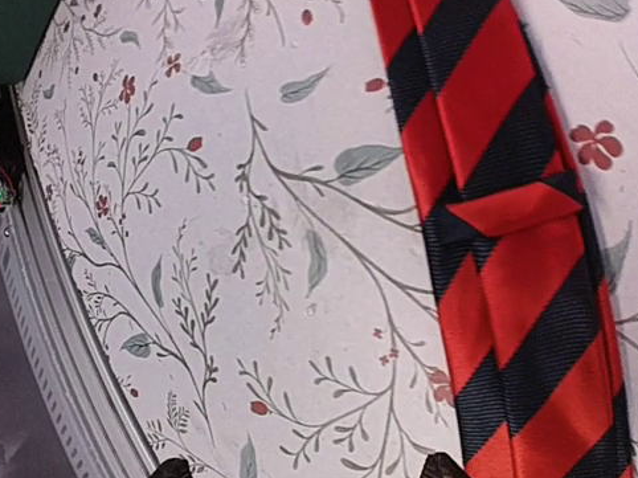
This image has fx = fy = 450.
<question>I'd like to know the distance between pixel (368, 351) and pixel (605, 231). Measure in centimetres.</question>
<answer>Approx. 9.6 centimetres.</answer>
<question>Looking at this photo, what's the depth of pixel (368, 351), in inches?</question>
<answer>Approx. 6.6 inches.</answer>
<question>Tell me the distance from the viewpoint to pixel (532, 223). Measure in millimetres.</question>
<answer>Approx. 123 millimetres.</answer>
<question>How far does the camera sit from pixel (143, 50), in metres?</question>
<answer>Approx. 0.249 metres.</answer>
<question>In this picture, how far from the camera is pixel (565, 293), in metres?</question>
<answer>Approx. 0.121 metres.</answer>
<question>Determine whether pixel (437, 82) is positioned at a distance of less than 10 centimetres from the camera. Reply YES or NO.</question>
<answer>NO.</answer>
